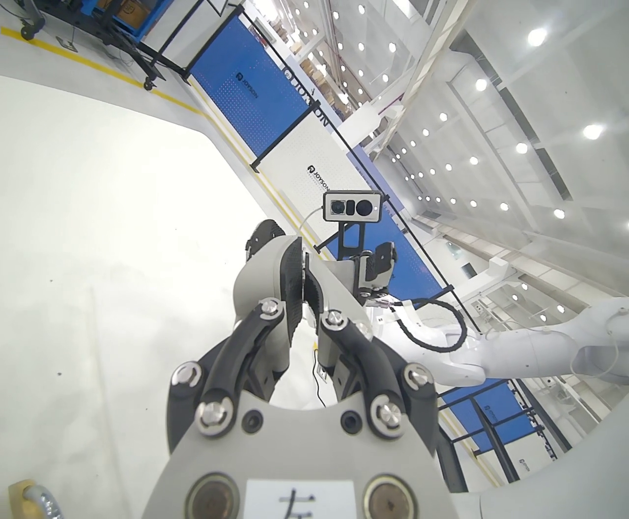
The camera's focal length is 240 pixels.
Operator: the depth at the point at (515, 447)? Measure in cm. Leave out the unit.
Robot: 304.3
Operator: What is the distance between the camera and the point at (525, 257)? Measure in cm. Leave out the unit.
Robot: 502.0
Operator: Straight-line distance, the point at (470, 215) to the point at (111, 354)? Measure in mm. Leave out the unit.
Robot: 7850
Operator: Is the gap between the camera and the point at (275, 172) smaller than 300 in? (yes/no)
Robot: yes
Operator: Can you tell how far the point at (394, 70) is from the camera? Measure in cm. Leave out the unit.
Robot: 510.0
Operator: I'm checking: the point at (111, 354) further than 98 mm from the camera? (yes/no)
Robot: yes
